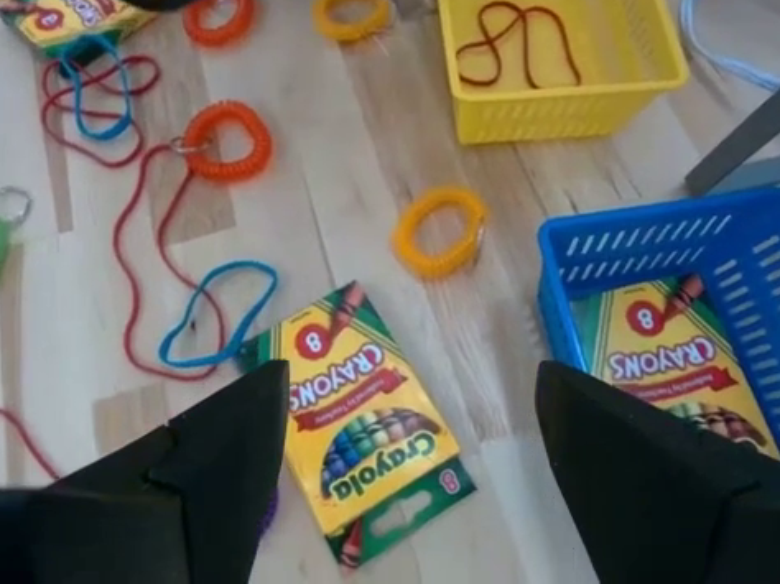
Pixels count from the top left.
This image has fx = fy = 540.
How far away along the pointing direction is the yellow basket located at (631, 63) from the gripper fingertips? 22.8 centimetres.
How far away along the pointing direction is the crayola crayon box located at (371, 444) from the gripper fingertips? 10.7 centimetres.
How far away along the pointing direction is the blue basket located at (736, 237) from the gripper fingertips? 14.2 centimetres.
Which way, up or down in its own camera frame, should the end effector shift to point directly at the crayola crayon box located at (371, 444)? Down.
